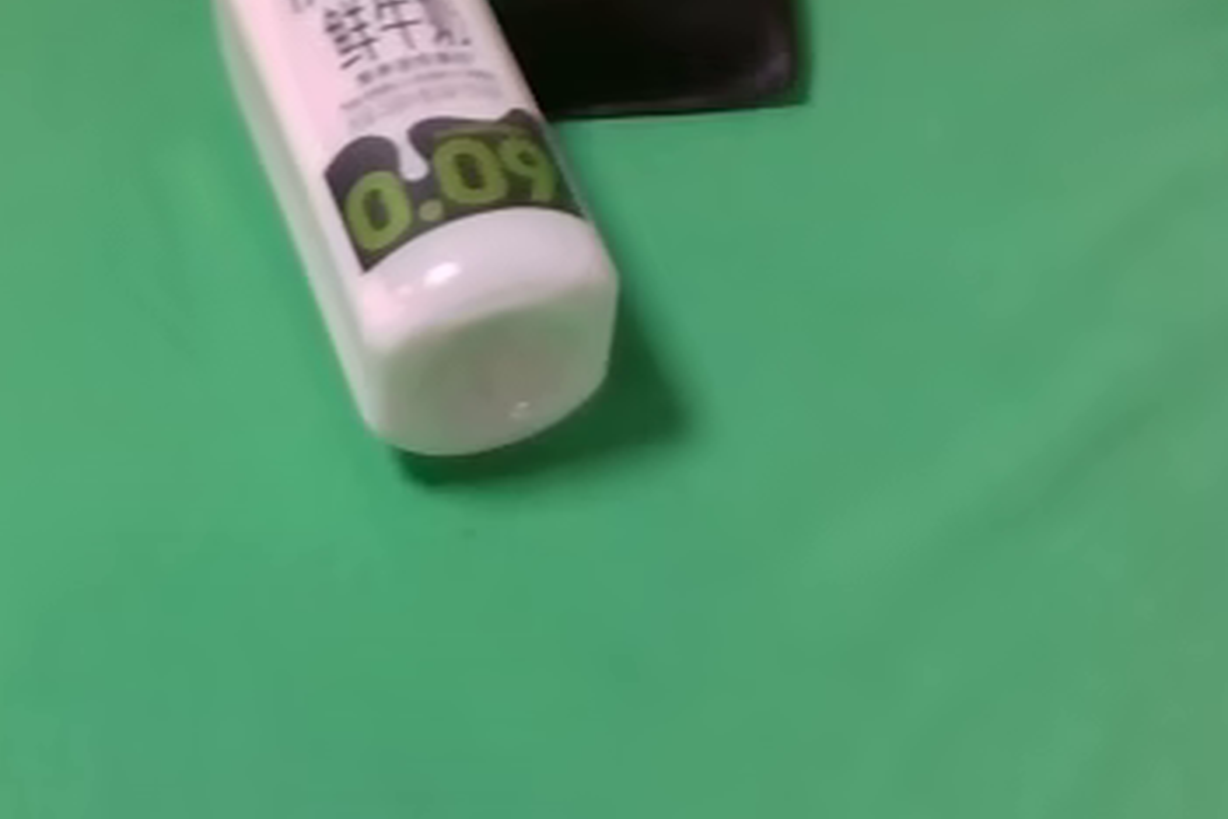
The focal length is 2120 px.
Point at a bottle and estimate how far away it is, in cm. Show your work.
Position in the image: (453, 250)
Edges: (268, 167), (516, 71)
Size in pixels = √((516 − 268)² + (167 − 71)²) = 266 px
Physical size ≈ 4.6 cm
Depth = focal length × physical size / size in pixels = 2120 × 4.6 / 266 = 36.7 cm
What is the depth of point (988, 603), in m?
0.369
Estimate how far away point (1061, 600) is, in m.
0.369
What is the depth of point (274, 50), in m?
0.367
